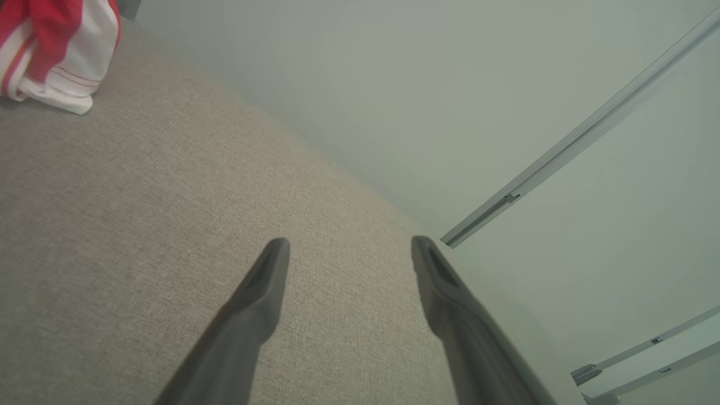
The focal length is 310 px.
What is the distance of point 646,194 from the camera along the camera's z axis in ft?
2.750

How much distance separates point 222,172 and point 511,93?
0.691 metres

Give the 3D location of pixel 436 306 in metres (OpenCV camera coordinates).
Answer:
(0.020, 0.027, 0.078)

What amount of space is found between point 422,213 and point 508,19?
1.617 ft

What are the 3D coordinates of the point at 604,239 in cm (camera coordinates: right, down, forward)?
(74.1, 11.2, 92.4)

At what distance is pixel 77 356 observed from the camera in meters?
0.139

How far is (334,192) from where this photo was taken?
16.30 inches

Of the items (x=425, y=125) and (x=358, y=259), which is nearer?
(x=358, y=259)

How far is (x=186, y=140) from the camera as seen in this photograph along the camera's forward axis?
28.5cm

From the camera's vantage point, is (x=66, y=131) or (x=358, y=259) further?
(x=358, y=259)

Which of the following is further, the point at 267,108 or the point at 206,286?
the point at 267,108

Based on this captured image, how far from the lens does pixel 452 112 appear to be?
2.475 feet

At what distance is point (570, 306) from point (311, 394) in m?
1.196

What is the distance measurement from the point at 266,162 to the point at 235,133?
48mm

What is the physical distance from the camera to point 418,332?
12.28 inches

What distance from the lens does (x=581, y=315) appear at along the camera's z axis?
109.1 cm

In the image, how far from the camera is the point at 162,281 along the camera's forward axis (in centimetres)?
18.5

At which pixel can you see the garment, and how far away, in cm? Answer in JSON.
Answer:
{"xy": [37, 41], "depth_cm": 19.3}
